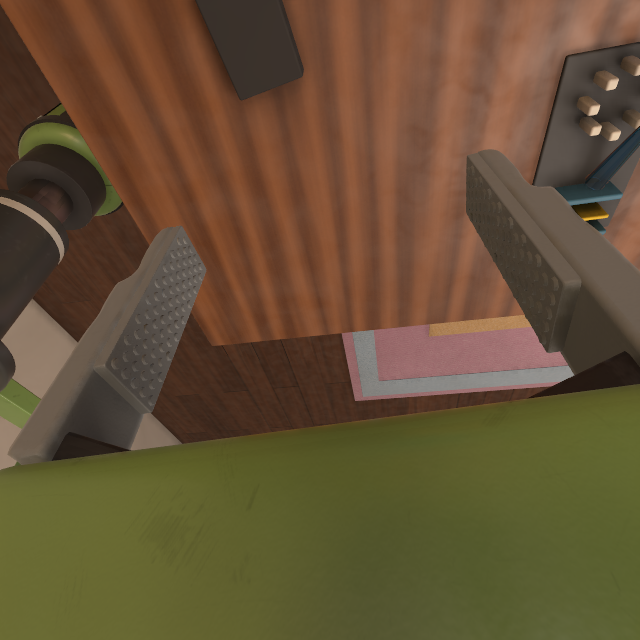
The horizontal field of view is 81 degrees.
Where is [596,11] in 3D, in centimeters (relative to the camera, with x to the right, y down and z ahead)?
(20.0, -22.4, 27.2)

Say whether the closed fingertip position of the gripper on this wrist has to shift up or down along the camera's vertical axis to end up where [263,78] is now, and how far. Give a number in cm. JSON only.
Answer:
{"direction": "up", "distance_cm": 14.9}

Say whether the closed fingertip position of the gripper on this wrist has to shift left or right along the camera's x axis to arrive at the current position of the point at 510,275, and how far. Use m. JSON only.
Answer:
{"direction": "right", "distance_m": 0.051}

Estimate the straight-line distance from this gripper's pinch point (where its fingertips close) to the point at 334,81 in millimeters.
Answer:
229

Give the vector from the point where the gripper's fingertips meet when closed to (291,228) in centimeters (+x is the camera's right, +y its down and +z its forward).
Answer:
(-3.2, -6.3, 27.1)

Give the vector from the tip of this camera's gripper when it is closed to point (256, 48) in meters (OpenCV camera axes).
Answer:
(-0.047, -0.162, 0.135)

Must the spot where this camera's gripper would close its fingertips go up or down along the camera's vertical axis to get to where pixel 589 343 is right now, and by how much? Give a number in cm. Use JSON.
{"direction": "down", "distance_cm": 4.3}

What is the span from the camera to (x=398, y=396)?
216.6 centimetres

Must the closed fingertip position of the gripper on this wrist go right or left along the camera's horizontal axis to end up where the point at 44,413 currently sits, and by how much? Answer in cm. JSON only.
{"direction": "left", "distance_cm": 6.3}

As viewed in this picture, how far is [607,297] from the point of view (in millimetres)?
68

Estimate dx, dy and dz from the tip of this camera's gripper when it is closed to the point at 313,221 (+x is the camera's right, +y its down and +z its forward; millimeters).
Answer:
(-8, -68, 264)

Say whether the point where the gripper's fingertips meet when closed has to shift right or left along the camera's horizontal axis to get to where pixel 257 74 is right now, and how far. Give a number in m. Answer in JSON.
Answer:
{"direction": "left", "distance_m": 0.049}

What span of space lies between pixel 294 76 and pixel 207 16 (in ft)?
0.227

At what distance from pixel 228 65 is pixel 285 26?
0.166 ft

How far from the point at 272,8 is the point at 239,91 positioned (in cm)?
6.0

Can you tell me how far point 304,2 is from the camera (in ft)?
0.886

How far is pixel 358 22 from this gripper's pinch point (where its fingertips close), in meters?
0.230

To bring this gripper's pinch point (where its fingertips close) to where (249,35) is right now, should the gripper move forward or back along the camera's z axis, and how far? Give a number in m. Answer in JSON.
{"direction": "forward", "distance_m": 0.129}

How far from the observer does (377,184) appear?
0.373m

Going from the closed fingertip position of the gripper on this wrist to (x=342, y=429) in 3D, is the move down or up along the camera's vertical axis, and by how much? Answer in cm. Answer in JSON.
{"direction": "down", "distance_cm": 5.3}
